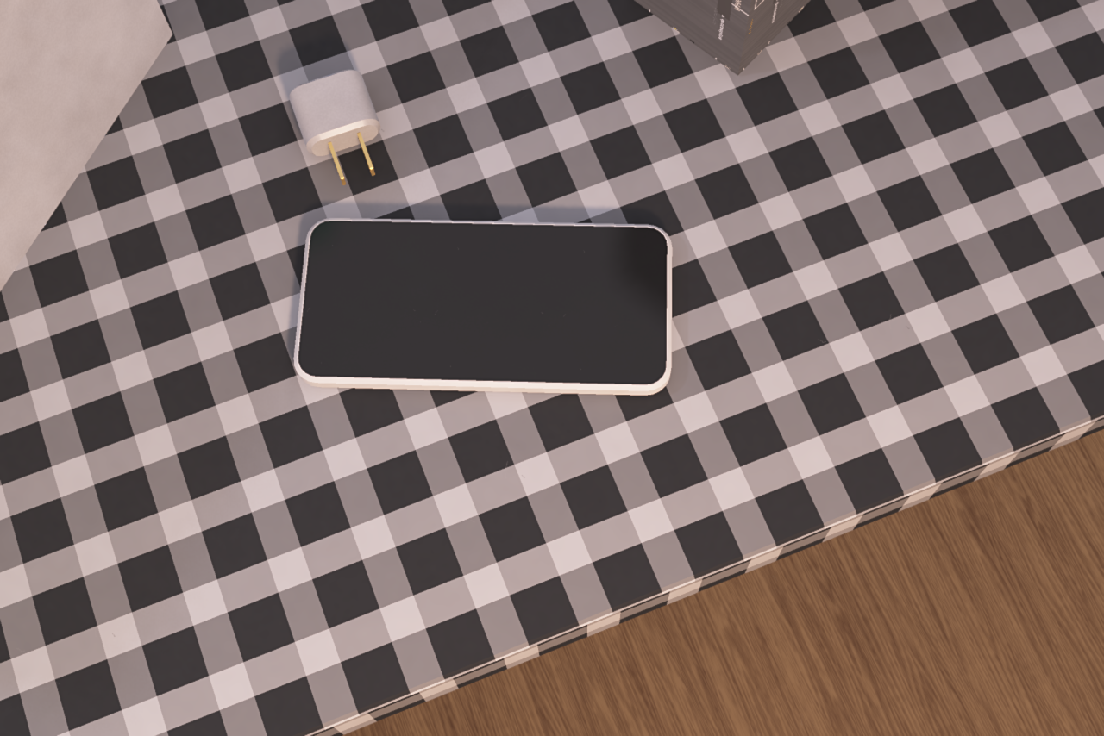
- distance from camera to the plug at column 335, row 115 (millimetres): 611
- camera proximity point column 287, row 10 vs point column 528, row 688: point column 287, row 10
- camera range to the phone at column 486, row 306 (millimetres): 589
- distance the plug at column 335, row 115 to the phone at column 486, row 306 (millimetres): 105
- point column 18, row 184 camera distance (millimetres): 585
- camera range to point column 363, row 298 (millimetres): 591
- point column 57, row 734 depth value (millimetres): 542
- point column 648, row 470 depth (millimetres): 572
